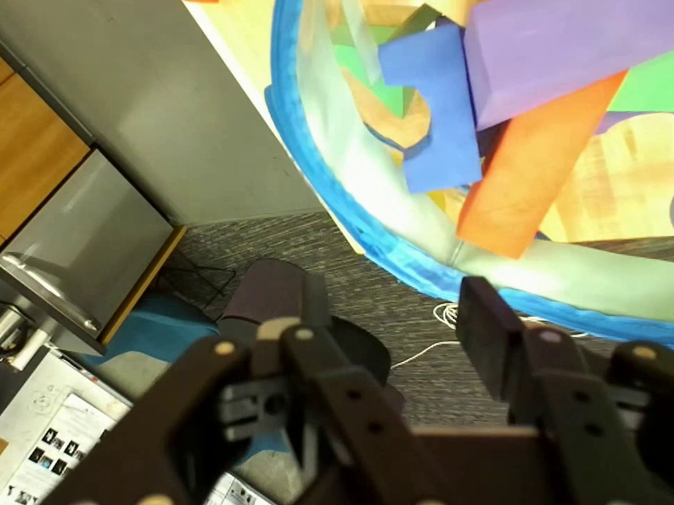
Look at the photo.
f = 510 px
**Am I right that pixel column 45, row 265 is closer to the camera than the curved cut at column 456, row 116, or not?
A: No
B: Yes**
A

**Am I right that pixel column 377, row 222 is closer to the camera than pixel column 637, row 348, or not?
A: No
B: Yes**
A

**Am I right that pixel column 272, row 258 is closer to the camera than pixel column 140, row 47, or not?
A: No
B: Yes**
A

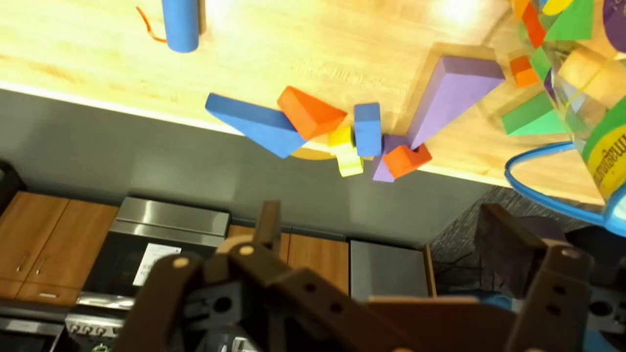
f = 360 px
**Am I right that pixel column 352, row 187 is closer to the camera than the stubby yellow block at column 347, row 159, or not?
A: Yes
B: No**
B

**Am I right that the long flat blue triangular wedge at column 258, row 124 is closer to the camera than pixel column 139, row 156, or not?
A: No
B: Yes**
B

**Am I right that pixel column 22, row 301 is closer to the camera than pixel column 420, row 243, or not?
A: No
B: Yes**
B

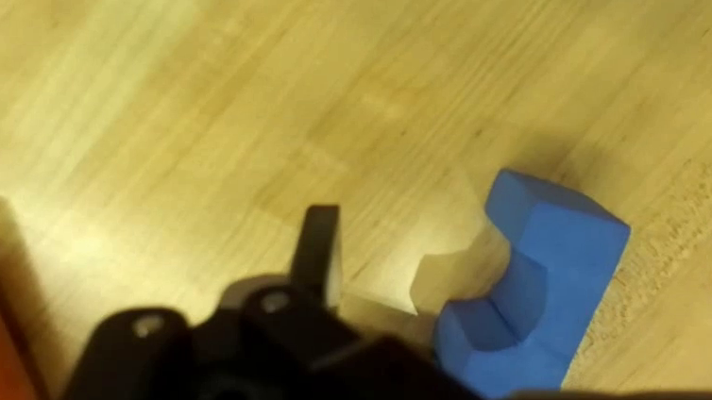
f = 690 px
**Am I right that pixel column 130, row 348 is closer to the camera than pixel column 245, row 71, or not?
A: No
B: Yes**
B

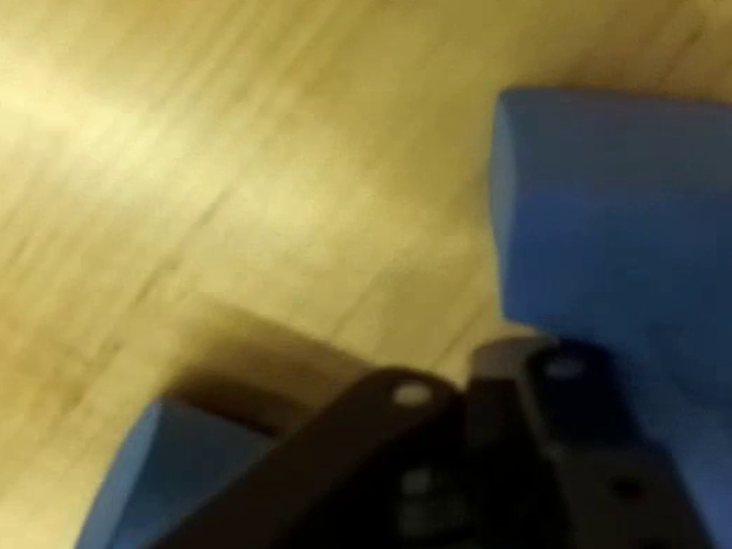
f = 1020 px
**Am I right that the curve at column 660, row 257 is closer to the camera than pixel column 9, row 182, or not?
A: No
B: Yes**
B

